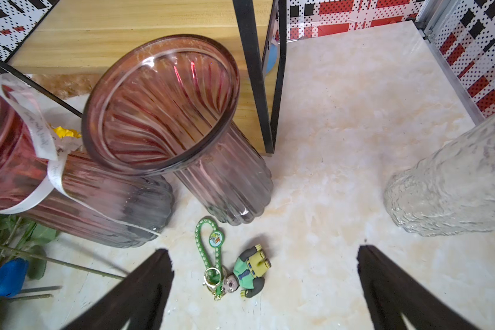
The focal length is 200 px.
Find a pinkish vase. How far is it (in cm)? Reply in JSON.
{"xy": [158, 125], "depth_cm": 15.6}
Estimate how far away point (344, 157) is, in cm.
31.4
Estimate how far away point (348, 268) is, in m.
0.254
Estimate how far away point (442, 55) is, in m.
0.430
